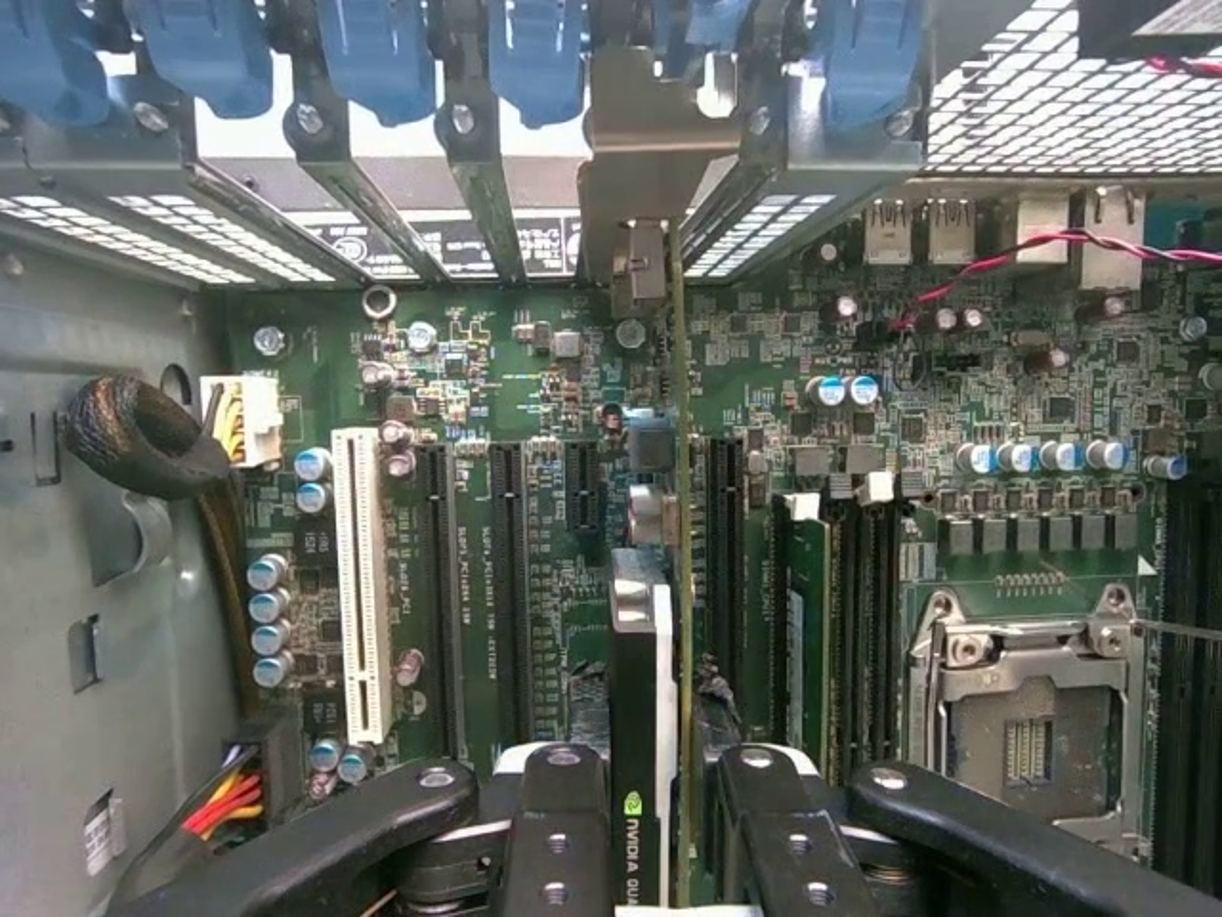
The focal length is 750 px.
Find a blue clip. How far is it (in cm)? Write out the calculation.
Location: (535, 50)
Opposite edges: (491, 64), (583, 64)
Span in the image = 583 − 491 = 92 px
True span ≈ 1.1 cm
Distance = focal length × true span / span in the image = 750 × 1.1 / 92 = 9.0 cm
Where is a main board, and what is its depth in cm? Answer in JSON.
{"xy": [556, 362], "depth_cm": 21.3}
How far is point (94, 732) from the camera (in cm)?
15.4
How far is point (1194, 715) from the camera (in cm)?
23.3
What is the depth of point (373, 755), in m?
0.22
